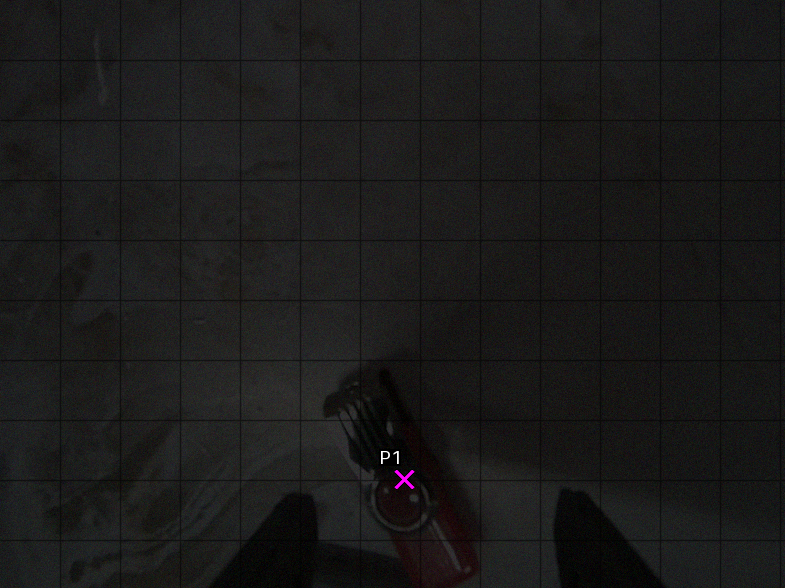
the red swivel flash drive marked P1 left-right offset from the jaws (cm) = left: 0.9
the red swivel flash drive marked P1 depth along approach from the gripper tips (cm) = 1.2
